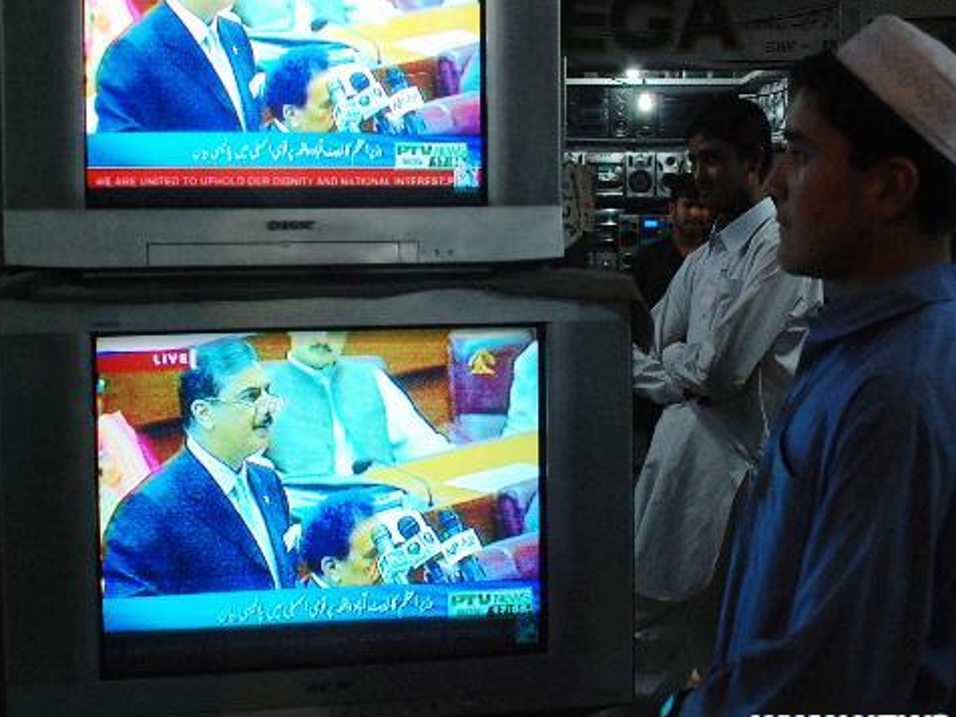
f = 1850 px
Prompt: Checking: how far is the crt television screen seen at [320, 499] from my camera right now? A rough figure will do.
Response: Approx. 235 cm

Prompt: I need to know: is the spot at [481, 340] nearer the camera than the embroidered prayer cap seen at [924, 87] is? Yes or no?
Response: No

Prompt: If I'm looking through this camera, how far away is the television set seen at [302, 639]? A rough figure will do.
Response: Approx. 235 cm

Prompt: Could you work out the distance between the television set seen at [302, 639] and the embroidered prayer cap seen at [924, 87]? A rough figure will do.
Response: Approx. 103 cm

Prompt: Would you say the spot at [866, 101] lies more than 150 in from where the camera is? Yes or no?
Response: No

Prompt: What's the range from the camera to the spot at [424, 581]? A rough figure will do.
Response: Approx. 237 cm

